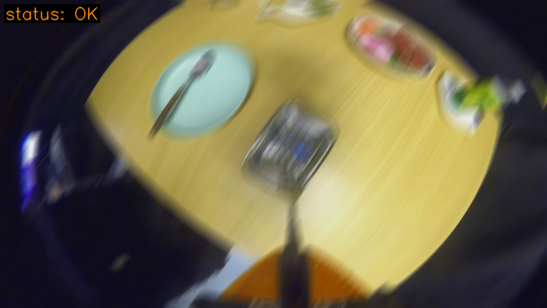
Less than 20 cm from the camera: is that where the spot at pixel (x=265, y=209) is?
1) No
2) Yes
1
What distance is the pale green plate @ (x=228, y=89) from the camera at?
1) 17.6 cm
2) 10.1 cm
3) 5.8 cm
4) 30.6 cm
4
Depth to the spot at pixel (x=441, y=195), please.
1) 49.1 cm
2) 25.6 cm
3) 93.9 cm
2
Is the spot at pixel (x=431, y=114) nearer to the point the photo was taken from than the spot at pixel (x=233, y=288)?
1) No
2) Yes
1
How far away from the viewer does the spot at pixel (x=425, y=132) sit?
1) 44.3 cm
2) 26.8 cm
2
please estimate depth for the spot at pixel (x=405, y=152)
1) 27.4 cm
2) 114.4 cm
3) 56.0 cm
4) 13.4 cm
1
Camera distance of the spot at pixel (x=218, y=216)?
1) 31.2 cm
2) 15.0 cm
1
